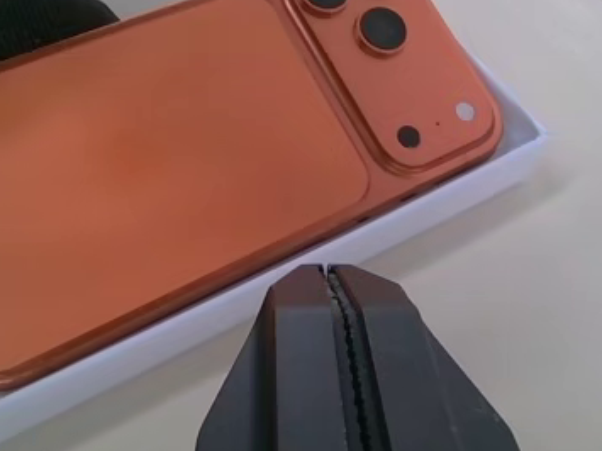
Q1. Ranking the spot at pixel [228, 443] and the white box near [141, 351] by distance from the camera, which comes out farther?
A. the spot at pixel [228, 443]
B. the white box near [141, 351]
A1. B

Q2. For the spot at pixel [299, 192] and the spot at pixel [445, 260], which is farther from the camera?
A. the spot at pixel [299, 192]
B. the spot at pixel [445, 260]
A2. B

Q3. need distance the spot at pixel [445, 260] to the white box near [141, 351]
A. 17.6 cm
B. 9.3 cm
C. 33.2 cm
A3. B

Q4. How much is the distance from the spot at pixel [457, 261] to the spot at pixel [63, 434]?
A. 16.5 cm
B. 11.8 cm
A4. B

